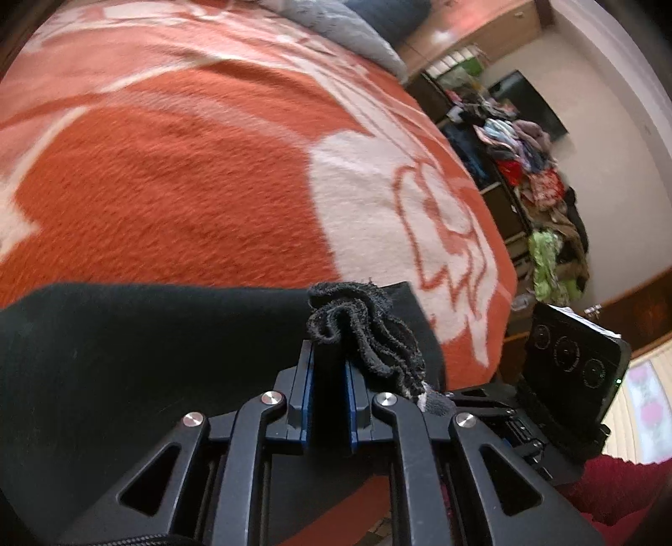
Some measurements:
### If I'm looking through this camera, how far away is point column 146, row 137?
Approx. 6.2 in.

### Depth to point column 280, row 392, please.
Approx. 3.2 in.

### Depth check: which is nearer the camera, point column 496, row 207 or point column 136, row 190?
Point column 136, row 190.

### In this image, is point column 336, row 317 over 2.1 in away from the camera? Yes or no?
Yes.

